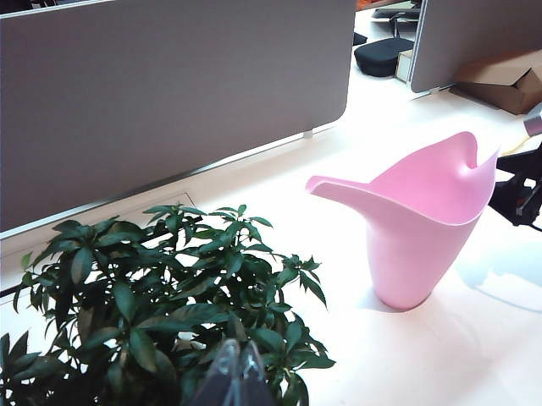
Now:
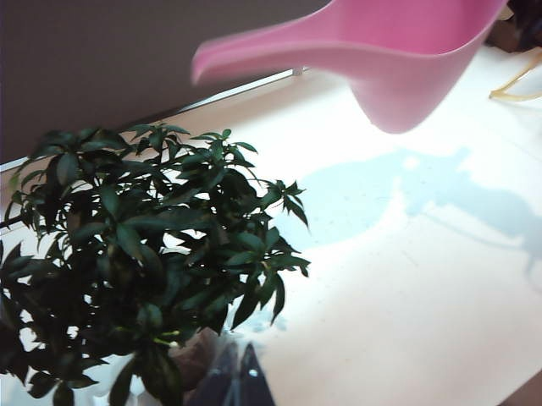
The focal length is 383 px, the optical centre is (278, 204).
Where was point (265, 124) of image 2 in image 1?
[278, 185]
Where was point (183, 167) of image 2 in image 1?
[200, 253]
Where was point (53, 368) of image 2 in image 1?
out of view
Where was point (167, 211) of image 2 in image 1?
[182, 308]
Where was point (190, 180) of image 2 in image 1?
[206, 269]
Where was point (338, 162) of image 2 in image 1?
[353, 225]
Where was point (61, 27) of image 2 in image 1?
[83, 98]
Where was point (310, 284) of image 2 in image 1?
hidden
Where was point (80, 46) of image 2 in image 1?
[101, 115]
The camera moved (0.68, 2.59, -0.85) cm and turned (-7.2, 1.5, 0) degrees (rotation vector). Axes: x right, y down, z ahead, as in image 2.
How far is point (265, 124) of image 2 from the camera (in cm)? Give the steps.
In image 1: (278, 185)
Lens distortion: small
Corrected for the turn = (278, 185) rotated by (7.2, -1.5, 0) degrees = (268, 136)
Shift in y = 136 - 124 = 12 px
Pixels from centre = 136 - 204 = -68 px
Depth = (focal length * move down - pixels from centre * move ahead) / shift = (383 * 2.59 - (-68) * (-0.85)) / 12 = (991.97 - 57.8) / 12 = 934.17 / 12 = 77.8 cm
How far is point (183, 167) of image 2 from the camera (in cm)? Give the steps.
In image 1: (200, 253)
Lens distortion: small
Corrected for the turn = (200, 253) rotated by (7.2, -1.5, 0) degrees = (190, 205)
Shift in y = 205 - 167 = 38 px
Pixels from centre = 205 - 204 = 1 px
Depth = (focal length * move down - pixels from centre * move ahead) / shift = (383 * 2.59 - 1 * (-0.85)) / 38 = (991.97 - (-0.85)) / 38 = 992.82 / 38 = 26.1 cm
